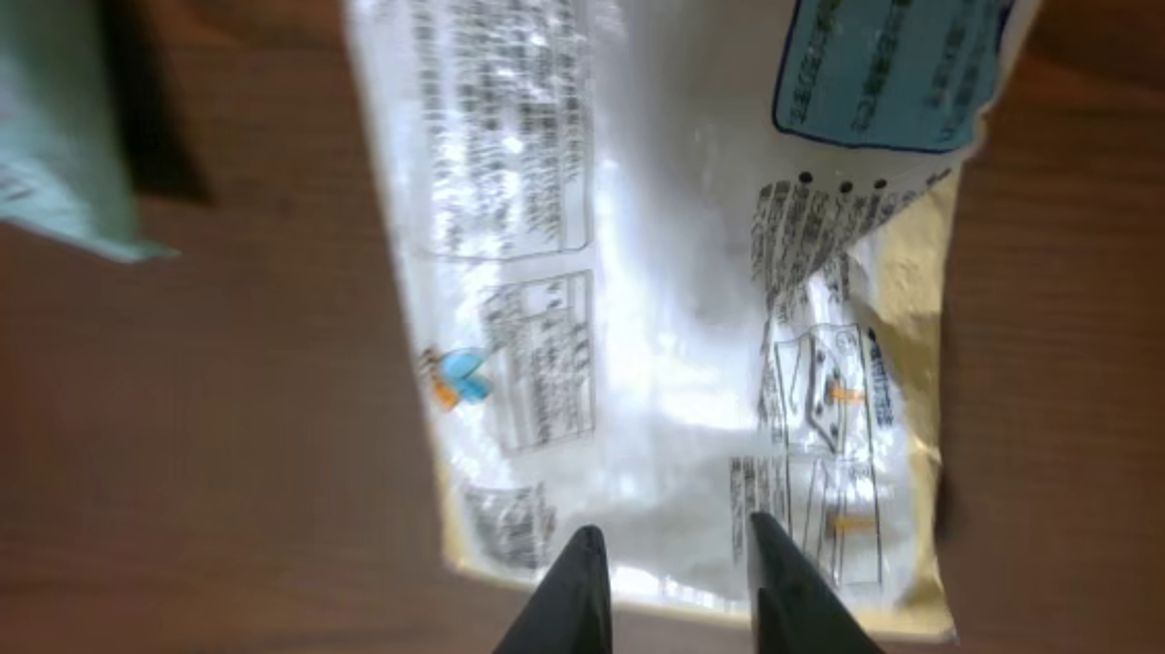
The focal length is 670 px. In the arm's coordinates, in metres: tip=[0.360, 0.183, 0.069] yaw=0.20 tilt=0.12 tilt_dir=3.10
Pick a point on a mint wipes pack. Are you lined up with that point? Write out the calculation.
Mint wipes pack: pixel (67, 193)
Where the gripper would land: (693, 344)
Gap right in the image: about -0.127 m
Gap up in the image: about 0.041 m
Image right, in the arm's axes = (cos(yaw), sin(yaw)) = (cos(0.20), sin(0.20)) = (0.980, 0.199)
Image up, in the arm's axes = (-sin(yaw), cos(yaw)) = (-0.199, 0.980)
Move = gap right * image right + gap up * image up = -0.127 * (0.980, 0.199) + 0.041 * (-0.199, 0.980) = (-0.133, 0.015) m
Target = tip + move = (0.360, 0.183) + (-0.133, 0.015) = (0.227, 0.198) m
Length of the move = sqrt((-0.133)^2 + 0.015^2) = 0.134 m
Lined up (within 0.02 m)? 0.134 >= 0.02, so no
